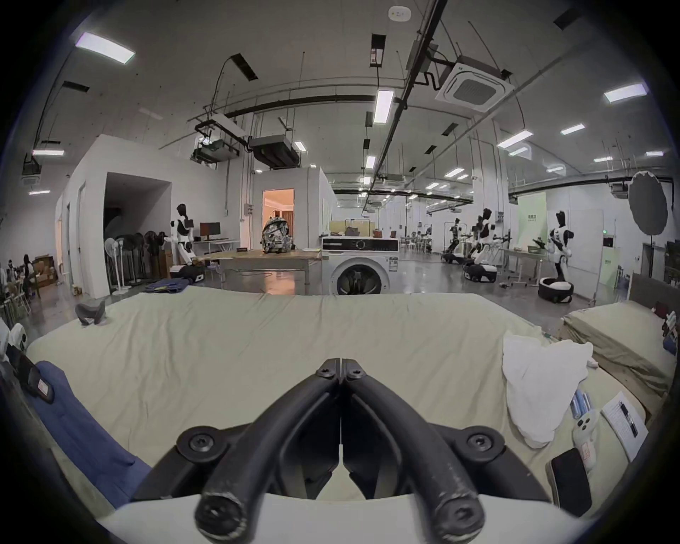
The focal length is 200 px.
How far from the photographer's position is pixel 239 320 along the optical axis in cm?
67.1

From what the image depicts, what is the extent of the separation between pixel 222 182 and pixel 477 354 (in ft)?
23.67

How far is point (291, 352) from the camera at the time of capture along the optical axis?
0.50m

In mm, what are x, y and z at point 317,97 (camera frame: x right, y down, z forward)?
(-459, -3526, 3063)

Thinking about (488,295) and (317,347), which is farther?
(488,295)

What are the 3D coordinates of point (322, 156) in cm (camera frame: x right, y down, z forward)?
(-71.7, -488.7, 757.0)

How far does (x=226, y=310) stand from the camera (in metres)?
0.75

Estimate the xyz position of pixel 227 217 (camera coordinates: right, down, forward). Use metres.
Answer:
(-3.554, -1.737, 5.601)

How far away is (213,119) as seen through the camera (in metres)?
2.79

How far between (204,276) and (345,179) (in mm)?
6737

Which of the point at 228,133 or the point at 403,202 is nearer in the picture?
the point at 228,133

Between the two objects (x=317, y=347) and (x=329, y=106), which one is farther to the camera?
(x=329, y=106)

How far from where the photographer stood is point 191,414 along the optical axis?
24.9 cm

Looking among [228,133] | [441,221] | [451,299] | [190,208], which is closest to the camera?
[451,299]

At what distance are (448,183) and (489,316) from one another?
8.33 meters

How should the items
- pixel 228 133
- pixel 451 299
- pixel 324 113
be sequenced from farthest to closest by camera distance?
pixel 324 113 → pixel 228 133 → pixel 451 299

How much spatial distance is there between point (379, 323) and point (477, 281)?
4.03m

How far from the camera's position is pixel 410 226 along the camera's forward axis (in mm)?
7315

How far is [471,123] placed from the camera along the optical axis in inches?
184.02

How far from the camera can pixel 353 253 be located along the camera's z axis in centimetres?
148.5

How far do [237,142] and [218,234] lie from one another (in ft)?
9.85

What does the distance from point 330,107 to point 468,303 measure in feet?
23.13

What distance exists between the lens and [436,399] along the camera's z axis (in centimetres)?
31.9
